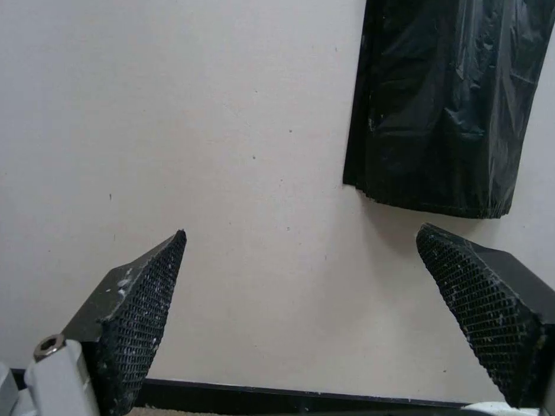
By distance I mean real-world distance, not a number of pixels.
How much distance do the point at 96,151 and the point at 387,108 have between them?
0.499m

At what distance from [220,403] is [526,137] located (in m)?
0.704

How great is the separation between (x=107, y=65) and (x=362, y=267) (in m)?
0.526

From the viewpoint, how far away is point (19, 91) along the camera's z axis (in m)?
0.491

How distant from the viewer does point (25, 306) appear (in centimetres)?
57.4

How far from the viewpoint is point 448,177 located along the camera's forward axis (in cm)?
42.6

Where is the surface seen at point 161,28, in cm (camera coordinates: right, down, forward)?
(-18.9, -21.8, 47.1)

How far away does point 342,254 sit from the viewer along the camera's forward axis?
1.819ft

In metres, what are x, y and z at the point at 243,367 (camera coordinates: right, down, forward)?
(-0.070, 0.251, 0.605)

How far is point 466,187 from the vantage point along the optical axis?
0.423 m

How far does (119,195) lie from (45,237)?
162 mm

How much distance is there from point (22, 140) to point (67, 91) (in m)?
0.109

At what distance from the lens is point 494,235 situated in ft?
1.790

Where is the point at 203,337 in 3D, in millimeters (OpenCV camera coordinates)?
(-151, 199, 590)

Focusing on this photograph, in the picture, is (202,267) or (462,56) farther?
(202,267)

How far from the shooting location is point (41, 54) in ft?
1.571

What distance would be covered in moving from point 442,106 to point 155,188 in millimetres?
478

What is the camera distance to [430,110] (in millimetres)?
423

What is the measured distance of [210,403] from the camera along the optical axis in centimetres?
61.2
